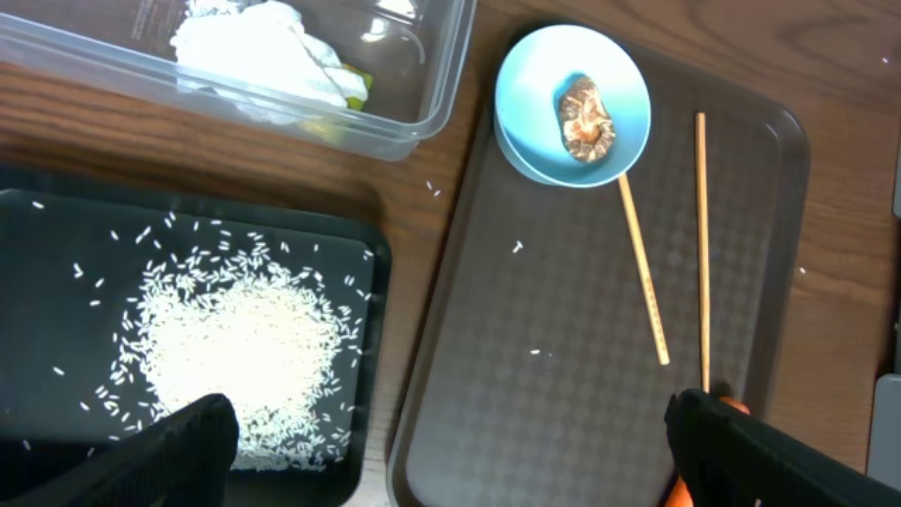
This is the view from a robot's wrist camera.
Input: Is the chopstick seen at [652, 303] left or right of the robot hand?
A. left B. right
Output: B
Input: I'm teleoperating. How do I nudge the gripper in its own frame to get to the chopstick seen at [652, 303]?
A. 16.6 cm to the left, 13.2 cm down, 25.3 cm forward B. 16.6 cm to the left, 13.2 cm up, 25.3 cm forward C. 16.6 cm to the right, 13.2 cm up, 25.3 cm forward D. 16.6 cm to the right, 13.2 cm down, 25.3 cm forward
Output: D
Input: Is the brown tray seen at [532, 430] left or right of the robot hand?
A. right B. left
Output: A
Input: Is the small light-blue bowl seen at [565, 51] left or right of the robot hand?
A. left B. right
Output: B
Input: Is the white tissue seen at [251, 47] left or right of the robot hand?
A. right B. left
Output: B
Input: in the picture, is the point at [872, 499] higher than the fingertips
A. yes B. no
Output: B
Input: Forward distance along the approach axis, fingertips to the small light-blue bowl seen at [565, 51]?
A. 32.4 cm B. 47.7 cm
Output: A
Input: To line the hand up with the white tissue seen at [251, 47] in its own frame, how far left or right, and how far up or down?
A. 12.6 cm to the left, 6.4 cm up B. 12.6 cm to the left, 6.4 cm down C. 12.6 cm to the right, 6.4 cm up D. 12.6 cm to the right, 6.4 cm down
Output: A
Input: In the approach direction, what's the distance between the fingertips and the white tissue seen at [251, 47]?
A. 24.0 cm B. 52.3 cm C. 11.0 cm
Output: A
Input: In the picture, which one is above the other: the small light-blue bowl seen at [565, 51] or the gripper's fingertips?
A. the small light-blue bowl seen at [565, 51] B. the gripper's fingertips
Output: A
